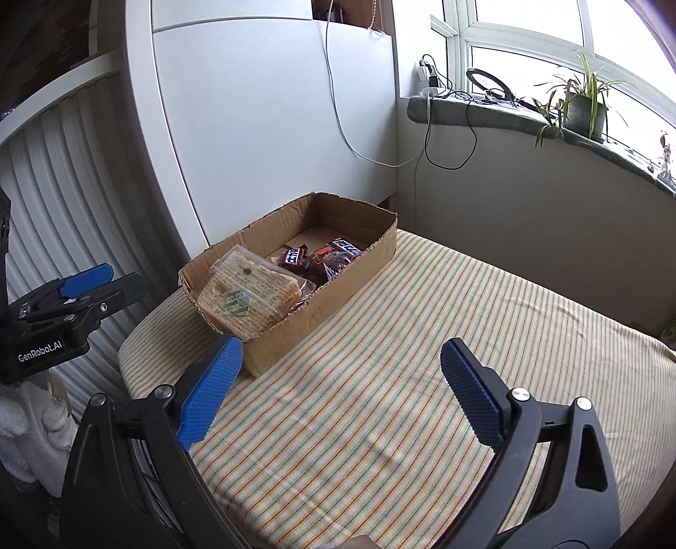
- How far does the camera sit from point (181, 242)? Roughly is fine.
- 0.34 meters.
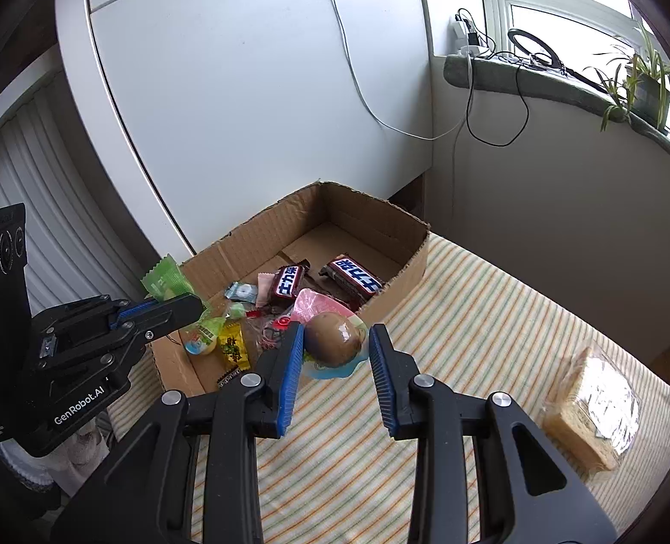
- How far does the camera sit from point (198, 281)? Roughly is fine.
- 0.27 meters.
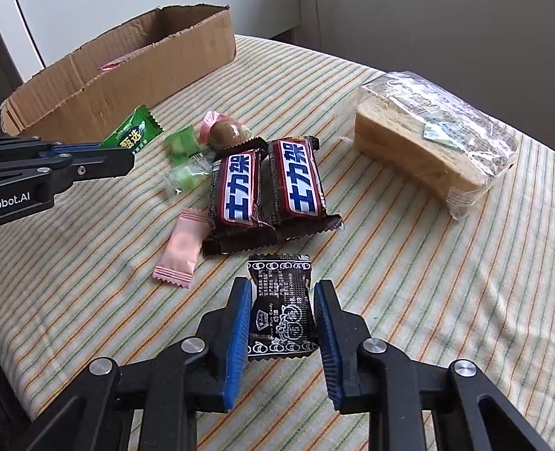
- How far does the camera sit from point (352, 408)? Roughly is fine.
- 0.07 meters.
